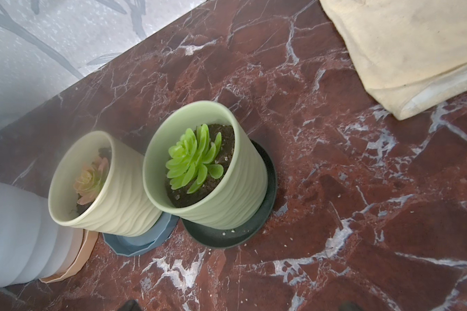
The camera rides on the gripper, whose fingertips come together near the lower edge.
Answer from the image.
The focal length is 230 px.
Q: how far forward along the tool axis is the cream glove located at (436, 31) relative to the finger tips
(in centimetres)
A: 21.8
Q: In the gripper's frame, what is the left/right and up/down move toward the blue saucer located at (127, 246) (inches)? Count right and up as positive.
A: -6.0, -5.2
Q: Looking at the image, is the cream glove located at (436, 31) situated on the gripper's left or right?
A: right
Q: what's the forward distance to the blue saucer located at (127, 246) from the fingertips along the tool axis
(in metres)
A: 0.180
